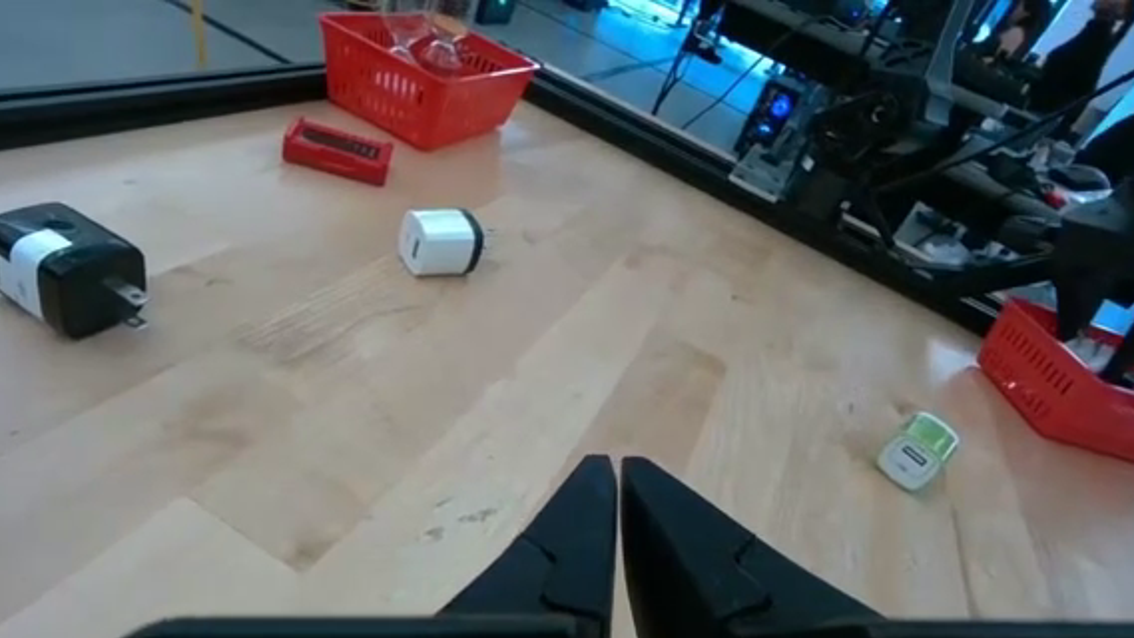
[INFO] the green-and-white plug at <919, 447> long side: 42 millimeters
